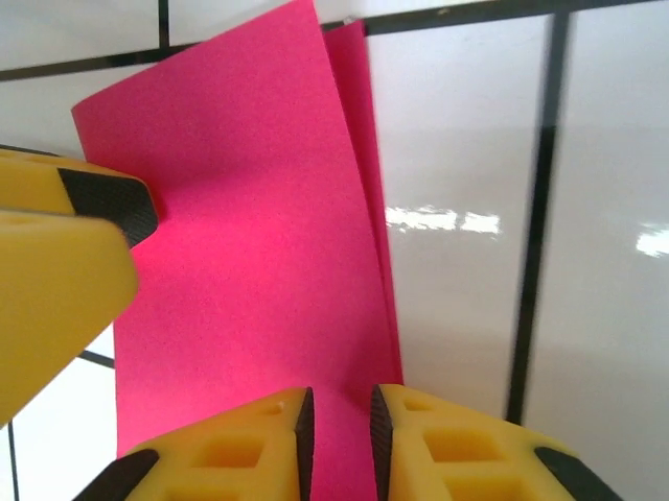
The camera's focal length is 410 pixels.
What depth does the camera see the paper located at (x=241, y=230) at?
approx. 11.1 centimetres
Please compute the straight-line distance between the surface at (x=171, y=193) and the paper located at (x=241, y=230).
approx. 2.6 centimetres
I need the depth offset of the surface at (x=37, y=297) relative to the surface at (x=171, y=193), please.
approx. -5.8 centimetres
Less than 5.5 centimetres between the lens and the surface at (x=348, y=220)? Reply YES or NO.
NO
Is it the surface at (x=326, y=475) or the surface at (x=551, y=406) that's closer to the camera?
the surface at (x=551, y=406)
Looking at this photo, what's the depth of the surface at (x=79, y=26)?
approx. 12.8 centimetres
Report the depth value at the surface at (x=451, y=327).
approx. 9.1 centimetres
